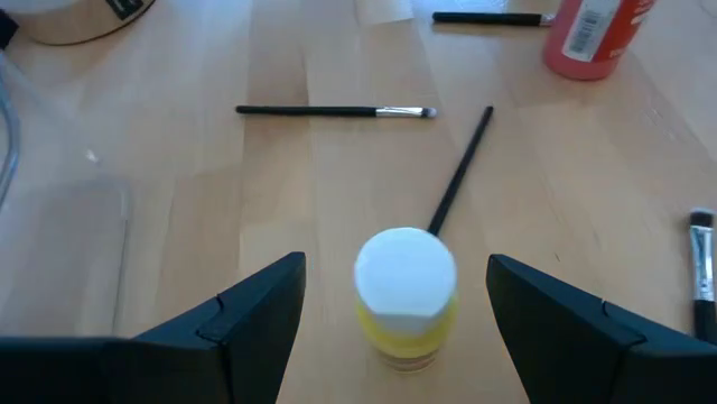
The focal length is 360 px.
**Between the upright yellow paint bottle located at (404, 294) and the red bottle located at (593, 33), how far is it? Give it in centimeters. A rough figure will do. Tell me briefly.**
It's about 22 cm.

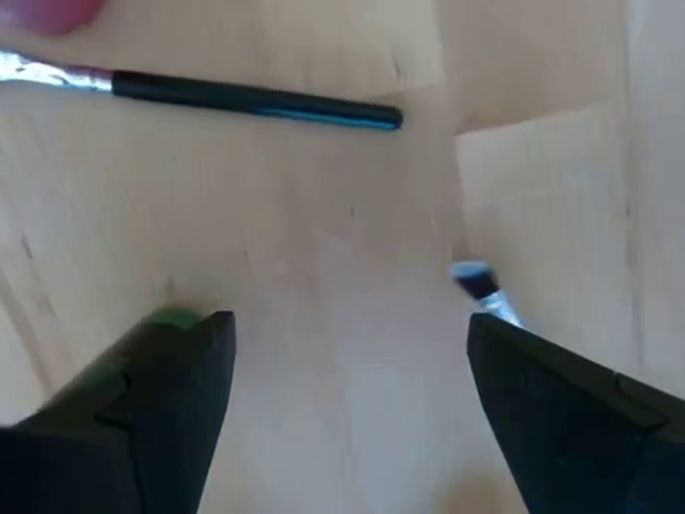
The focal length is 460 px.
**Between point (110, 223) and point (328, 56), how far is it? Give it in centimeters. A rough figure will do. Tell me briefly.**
It's about 9 cm.

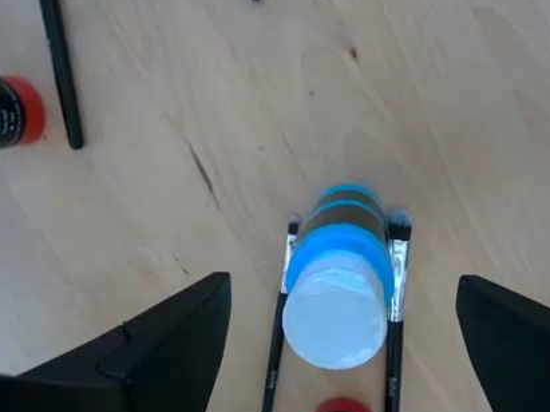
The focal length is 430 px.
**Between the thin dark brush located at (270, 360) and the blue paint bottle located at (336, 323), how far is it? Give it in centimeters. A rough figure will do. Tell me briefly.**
It's about 13 cm.

